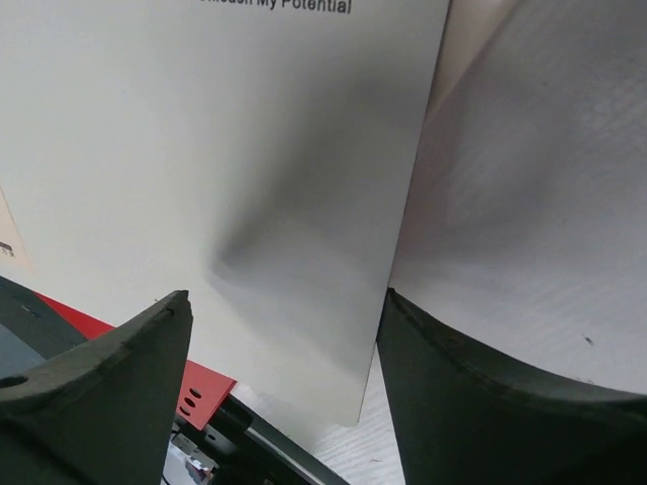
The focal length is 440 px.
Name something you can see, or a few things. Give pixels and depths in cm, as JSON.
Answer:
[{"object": "notebook", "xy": [160, 152], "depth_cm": 14.7}]

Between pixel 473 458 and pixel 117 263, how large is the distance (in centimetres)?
16.5

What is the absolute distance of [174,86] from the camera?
0.435 ft

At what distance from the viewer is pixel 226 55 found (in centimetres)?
12.3

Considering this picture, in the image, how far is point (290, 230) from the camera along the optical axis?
0.148 m

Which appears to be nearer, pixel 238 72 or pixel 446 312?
pixel 238 72

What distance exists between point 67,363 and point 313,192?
0.085 metres

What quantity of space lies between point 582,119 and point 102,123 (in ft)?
0.491

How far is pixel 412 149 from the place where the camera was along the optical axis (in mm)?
131

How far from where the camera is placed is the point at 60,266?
20.7cm

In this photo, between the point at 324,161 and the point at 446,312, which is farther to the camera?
the point at 446,312

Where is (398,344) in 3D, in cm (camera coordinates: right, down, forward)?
(2.0, 2.7, 11.8)

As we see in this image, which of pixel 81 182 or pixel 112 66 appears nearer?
pixel 112 66

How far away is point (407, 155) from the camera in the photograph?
0.433 ft

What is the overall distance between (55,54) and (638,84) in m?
0.172

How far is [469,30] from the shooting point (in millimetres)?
116

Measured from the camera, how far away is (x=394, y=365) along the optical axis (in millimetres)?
124

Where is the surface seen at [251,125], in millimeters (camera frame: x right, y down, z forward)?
(-22, -35, 132)
